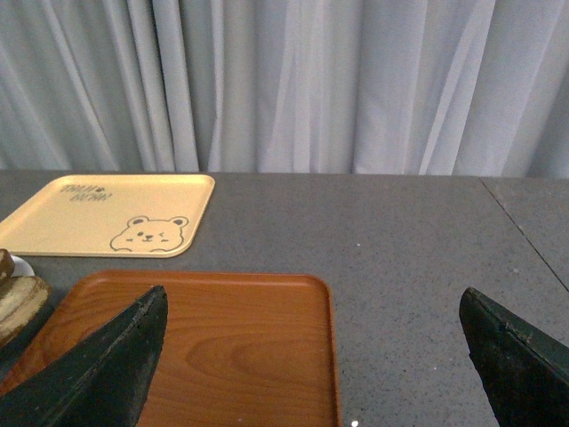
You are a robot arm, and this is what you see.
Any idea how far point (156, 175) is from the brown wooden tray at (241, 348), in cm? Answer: The segment joining point (156, 175) and the brown wooden tray at (241, 348) has a length of 43.6 centimetres.
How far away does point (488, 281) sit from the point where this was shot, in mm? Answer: Relative to the camera, point (488, 281) sits at a depth of 443 millimetres.
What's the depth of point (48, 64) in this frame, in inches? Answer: The distance between the lens and point (48, 64) is 24.7 inches.
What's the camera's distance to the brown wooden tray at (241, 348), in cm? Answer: The z-distance from the camera to the brown wooden tray at (241, 348) is 36.2 centimetres.
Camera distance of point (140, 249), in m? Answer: Seen from the camera, point (140, 249) lies at a depth of 0.501 metres.
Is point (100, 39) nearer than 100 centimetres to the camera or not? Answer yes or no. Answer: yes
